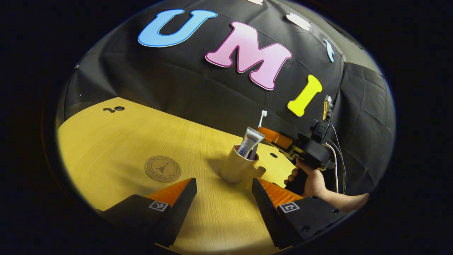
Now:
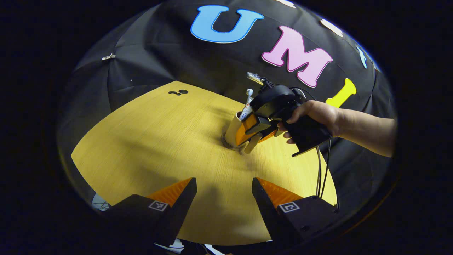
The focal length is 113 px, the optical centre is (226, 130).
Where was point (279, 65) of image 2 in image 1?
[227, 66]
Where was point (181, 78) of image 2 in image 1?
[123, 94]
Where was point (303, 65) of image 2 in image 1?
[257, 64]
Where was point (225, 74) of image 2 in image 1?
[164, 84]
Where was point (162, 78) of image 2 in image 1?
[106, 94]
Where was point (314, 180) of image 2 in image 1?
hidden
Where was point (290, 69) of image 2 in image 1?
[240, 70]
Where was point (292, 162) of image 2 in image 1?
hidden
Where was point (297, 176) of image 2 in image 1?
hidden
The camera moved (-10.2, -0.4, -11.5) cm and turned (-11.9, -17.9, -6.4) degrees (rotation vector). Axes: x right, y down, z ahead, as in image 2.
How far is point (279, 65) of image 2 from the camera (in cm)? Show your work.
In image 1: (227, 66)
Lens distortion: too large to triangulate
Depth by eye ≈ 41.5 cm
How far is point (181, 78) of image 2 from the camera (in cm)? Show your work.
In image 1: (123, 94)
Lens distortion: too large to triangulate
Depth by eye ≈ 54.7 cm
